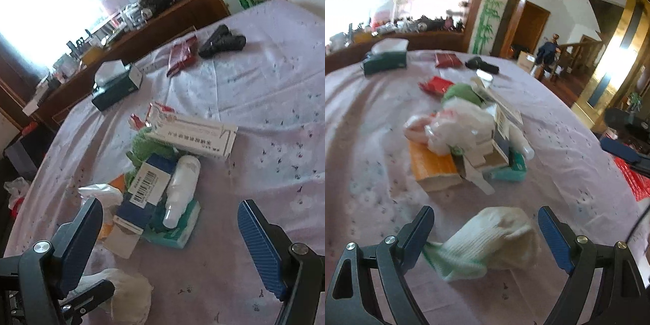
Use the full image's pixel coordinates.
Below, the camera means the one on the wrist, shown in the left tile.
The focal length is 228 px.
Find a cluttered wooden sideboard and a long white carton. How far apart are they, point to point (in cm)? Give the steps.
Cluttered wooden sideboard: at (114, 41), depth ≈ 90.6 cm
Long white carton: at (192, 135), depth ≈ 29.0 cm
Gap in the image plane ≈ 50.3 cm
Depth gap = 90.6 − 29.0 = 61.6 cm
Straight-line distance = √(gap in the image plane² + depth gap²) = √(50.3² + 61.6²) = 79.5 cm
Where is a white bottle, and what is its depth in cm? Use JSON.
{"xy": [183, 189], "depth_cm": 23.9}
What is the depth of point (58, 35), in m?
1.581
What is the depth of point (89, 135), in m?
0.594
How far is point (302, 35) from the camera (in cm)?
34.3
